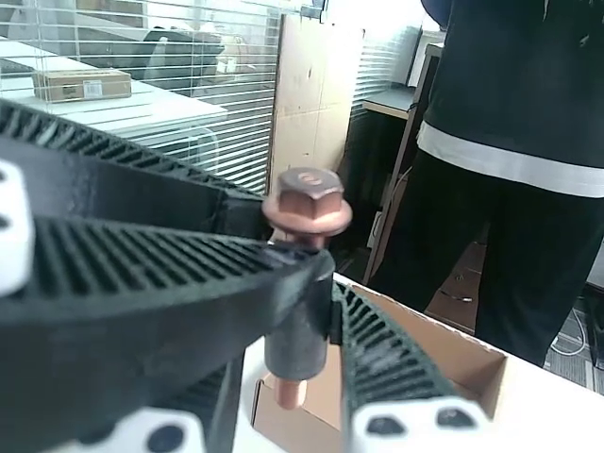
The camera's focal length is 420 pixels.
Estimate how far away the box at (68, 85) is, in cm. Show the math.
True size ≈ 15.6 cm
Opposite edges: (34, 87), (131, 83)
Apparent size = √((131 − 34)² + (87 − 83)²) = 97 px
Depth = focal length × true size / apparent size = 420 × 15.6 / 97 = 67.5 cm
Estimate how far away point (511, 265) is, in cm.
82.2
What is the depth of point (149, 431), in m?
0.069
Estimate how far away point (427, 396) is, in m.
0.082
